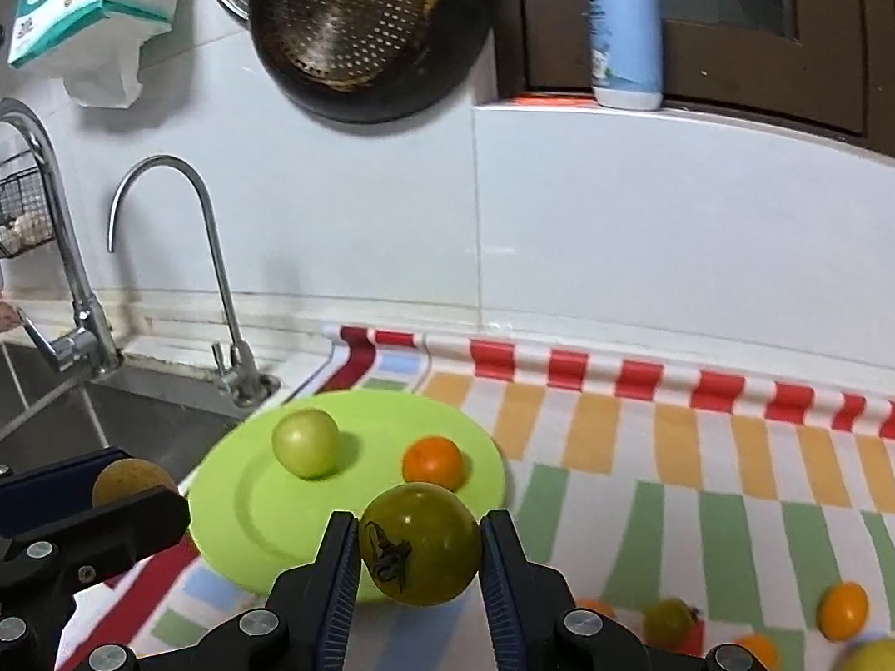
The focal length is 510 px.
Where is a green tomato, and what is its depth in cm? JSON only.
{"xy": [307, 437], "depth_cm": 35.2}
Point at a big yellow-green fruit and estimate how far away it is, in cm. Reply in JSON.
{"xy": [418, 534], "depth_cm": 10.9}
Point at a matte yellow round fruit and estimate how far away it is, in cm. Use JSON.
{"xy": [121, 478], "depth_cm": 13.4}
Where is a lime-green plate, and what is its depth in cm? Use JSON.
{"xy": [256, 519], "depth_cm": 33.4}
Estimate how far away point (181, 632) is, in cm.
25.8
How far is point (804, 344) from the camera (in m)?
0.367
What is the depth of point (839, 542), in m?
0.262
